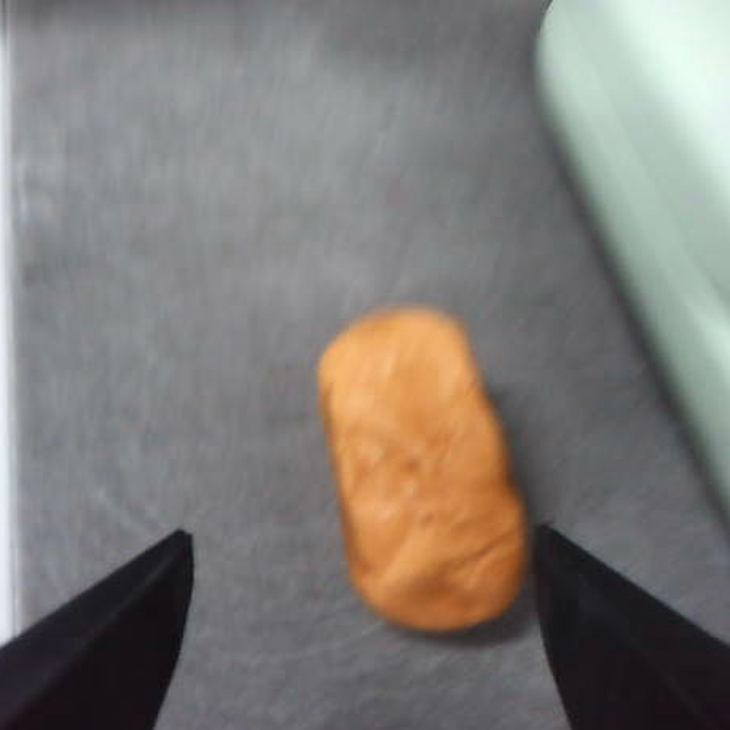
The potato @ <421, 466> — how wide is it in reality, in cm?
The potato @ <421, 466> has a width of 4.5 centimetres.
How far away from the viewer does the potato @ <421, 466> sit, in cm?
In camera coordinates, the potato @ <421, 466> has a depth of 18.3 centimetres.
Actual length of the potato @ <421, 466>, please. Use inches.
The actual length of the potato @ <421, 466> is close to 3.5 inches.
